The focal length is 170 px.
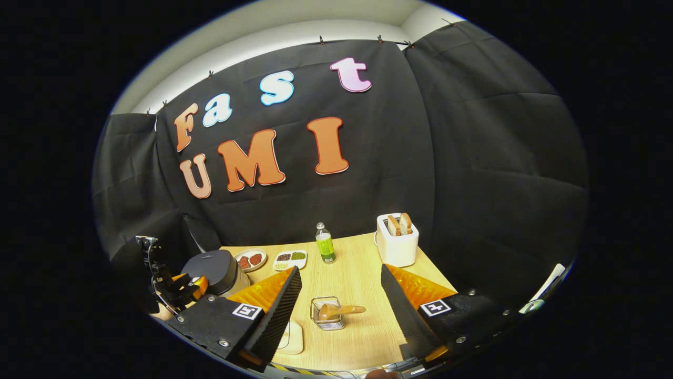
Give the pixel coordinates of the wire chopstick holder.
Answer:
[327,313]

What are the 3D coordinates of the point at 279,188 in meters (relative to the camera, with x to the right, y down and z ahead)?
(-0.301, -0.028, 0.834)

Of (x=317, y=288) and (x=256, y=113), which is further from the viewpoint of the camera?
(x=256, y=113)

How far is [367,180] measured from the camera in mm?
837

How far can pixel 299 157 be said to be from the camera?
2.600 ft

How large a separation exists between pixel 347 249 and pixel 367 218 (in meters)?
0.244

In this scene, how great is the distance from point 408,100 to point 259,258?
3.991ft

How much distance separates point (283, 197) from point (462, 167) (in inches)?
36.13

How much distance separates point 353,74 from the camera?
2.217 ft

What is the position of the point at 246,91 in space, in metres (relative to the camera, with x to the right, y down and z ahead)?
(-0.511, -0.646, 0.669)

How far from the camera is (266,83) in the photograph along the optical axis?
0.664 metres

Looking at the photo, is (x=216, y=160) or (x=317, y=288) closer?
(x=317, y=288)

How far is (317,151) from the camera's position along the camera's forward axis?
31.10 inches

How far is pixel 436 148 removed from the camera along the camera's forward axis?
0.762 meters

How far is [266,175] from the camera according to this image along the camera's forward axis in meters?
0.805

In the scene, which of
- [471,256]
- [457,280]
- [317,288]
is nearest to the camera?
[317,288]

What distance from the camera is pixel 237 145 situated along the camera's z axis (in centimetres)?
74.7

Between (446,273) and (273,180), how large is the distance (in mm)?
1178
